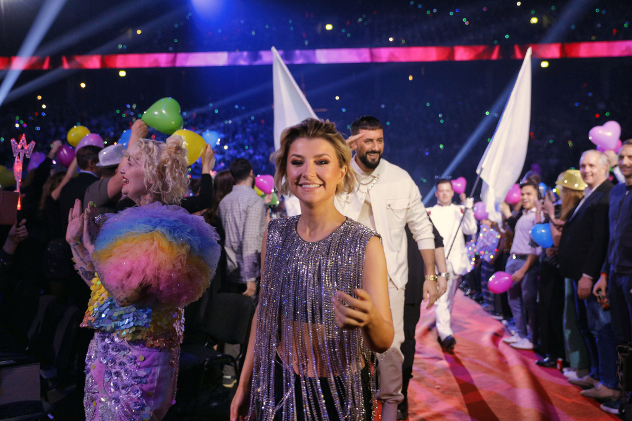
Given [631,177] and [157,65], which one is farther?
[157,65]

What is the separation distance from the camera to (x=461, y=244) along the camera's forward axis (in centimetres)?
557

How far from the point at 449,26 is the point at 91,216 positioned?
14666 mm

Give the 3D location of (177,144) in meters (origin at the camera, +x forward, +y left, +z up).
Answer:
(2.05, 0.65, 0.31)

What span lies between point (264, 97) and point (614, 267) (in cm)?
1356

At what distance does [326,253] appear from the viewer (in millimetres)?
1439

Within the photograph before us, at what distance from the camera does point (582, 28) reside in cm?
1371

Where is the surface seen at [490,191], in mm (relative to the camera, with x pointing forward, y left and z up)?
(4434, -1761, 187)

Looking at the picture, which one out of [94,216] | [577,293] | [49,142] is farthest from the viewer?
[49,142]

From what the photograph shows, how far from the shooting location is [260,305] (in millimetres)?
1529

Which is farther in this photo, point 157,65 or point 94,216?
point 157,65

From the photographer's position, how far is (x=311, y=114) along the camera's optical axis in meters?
4.14

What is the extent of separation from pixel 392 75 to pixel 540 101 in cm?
488

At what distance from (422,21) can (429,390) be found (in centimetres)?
1323

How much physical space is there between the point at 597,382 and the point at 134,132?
412cm

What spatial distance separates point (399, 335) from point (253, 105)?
13.4m

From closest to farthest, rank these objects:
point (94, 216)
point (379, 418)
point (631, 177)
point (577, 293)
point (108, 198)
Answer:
point (379, 418) → point (94, 216) → point (108, 198) → point (631, 177) → point (577, 293)

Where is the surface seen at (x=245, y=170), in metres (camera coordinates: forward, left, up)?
(4.34, 0.70, 0.40)

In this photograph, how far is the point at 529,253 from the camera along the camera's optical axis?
5.17 m

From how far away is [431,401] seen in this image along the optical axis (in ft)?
11.8

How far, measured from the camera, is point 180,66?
14328mm

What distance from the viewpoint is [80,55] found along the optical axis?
1377 centimetres

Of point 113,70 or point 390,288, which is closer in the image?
point 390,288
